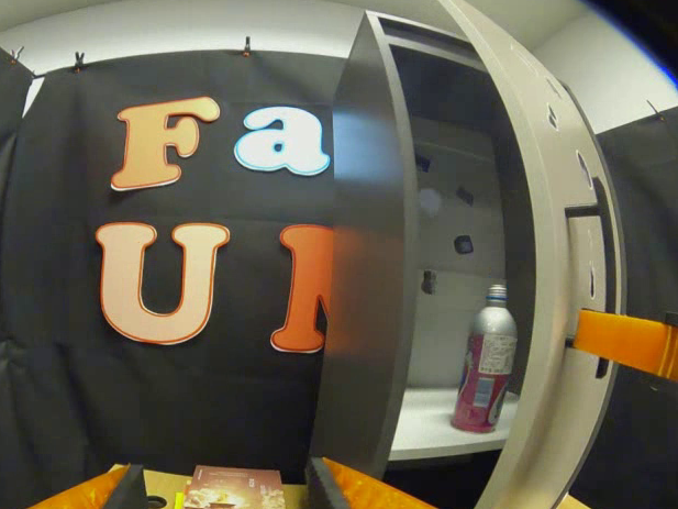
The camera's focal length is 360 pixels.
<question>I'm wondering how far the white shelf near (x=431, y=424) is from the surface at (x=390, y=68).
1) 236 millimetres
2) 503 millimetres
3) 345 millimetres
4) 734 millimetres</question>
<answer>2) 503 millimetres</answer>
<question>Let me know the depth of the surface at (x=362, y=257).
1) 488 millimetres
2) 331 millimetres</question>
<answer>1) 488 millimetres</answer>
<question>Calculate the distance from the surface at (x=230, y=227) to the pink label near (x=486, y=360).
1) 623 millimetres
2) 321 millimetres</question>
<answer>1) 623 millimetres</answer>
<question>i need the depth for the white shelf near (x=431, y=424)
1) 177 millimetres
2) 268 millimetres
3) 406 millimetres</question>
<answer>3) 406 millimetres</answer>
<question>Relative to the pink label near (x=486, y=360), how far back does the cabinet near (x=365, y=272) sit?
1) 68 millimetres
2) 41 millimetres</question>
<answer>1) 68 millimetres</answer>
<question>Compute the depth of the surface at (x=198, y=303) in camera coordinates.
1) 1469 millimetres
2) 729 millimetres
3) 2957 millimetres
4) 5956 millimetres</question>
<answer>2) 729 millimetres</answer>
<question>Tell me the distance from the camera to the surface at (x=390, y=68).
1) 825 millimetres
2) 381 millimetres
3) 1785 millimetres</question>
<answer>2) 381 millimetres</answer>
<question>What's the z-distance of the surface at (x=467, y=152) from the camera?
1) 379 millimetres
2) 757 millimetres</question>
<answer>2) 757 millimetres</answer>
